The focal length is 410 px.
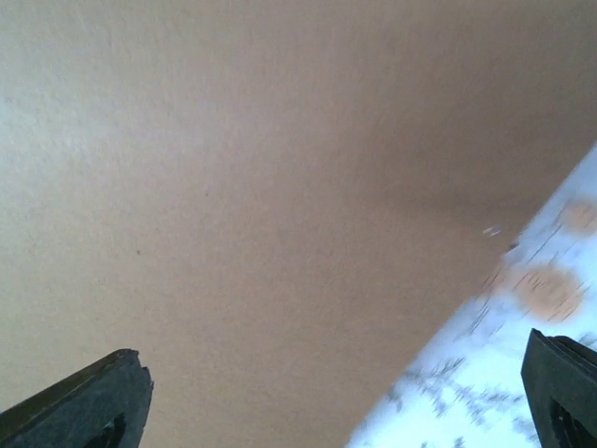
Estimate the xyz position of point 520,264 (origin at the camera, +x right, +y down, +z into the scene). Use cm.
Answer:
(11.3, 2.1, 19.9)

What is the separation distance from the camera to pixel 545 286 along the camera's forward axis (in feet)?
0.626

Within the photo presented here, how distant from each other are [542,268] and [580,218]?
30 millimetres

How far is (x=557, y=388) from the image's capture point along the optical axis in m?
0.083

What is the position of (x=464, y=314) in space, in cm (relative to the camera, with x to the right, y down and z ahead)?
(8.9, 4.8, 21.2)

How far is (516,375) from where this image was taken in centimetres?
19.3

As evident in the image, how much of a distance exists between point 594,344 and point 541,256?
0.150 feet

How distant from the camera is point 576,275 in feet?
0.603

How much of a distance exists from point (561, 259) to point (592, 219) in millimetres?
24

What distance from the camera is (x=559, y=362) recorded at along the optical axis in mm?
81

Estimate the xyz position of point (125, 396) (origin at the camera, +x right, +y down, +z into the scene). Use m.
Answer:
(-0.036, 0.036, 0.088)

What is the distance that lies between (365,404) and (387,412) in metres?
0.015

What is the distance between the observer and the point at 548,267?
191mm

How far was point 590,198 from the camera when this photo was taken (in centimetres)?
18.5

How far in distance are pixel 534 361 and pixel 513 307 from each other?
115mm

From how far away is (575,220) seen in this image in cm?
18.7

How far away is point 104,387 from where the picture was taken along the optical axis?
8.1 cm

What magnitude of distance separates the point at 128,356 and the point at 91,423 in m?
0.016
